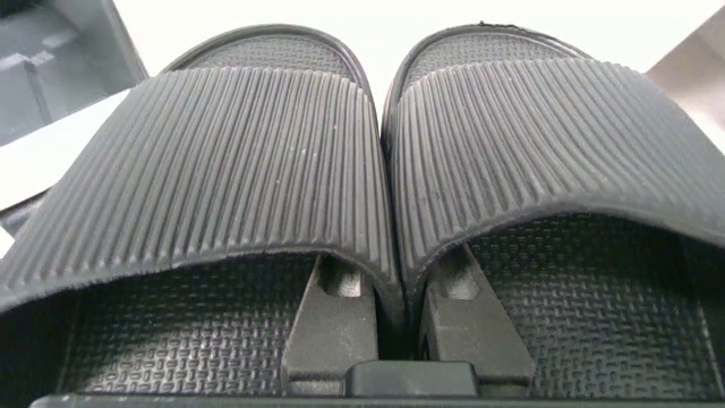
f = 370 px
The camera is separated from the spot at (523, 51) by 14 centimeters.
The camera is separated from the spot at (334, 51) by 14 centimeters.
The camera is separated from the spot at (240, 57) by 13 centimeters.
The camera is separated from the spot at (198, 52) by 13 centimeters.
